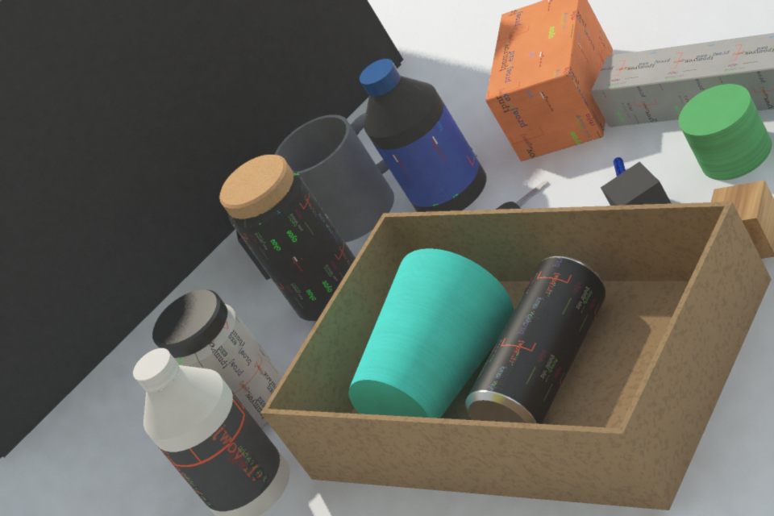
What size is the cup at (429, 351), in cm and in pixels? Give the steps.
Real size ≈ 12.1 cm
Endpoints: (404, 415), (468, 259)
Apparent size = √((468 - 404)² + (415 - 259)²) = 169 px
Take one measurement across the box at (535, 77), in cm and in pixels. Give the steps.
Real size ≈ 8.3 cm
Endpoints: (491, 73), (592, 84)
Apparent size = √((592 - 491)² + (84 - 73)²) = 102 px
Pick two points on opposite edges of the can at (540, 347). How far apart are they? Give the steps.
Real size ≈ 5.1 cm
Endpoints: (504, 329), (571, 363)
Apparent size = √((571 - 504)² + (363 - 329)²) = 75 px
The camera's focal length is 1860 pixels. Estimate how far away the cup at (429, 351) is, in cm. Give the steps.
Depth = focal length × real size / apparent size = 1860 × 12.1 / 169 = 133.2 cm
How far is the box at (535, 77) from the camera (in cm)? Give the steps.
Depth = focal length × real size / apparent size = 1860 × 8.3 / 102 = 151.4 cm
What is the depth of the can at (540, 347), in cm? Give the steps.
Depth = focal length × real size / apparent size = 1860 × 5.1 / 75 = 126.5 cm
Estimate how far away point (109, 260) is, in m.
1.590
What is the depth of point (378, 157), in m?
1.632
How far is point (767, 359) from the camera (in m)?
1.223
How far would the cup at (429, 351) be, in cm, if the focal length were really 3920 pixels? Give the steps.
Depth = focal length × real size / apparent size = 3920 × 12.1 / 169 = 280.7 cm
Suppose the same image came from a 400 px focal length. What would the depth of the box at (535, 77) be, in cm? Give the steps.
Depth = focal length × real size / apparent size = 400 × 8.3 / 102 = 32.5 cm
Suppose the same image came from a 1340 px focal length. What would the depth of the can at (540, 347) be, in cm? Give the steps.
Depth = focal length × real size / apparent size = 1340 × 5.1 / 75 = 91.1 cm
